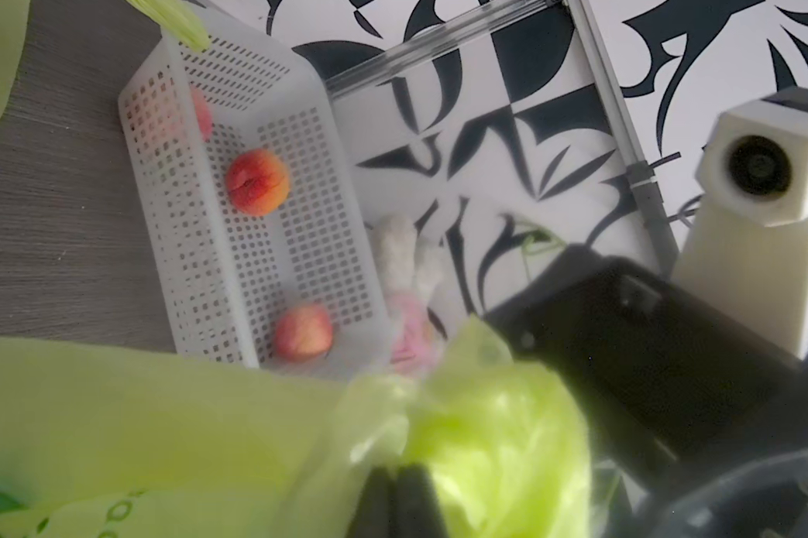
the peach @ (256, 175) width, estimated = 7 cm.
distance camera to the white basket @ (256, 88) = 60 cm.
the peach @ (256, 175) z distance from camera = 56 cm.
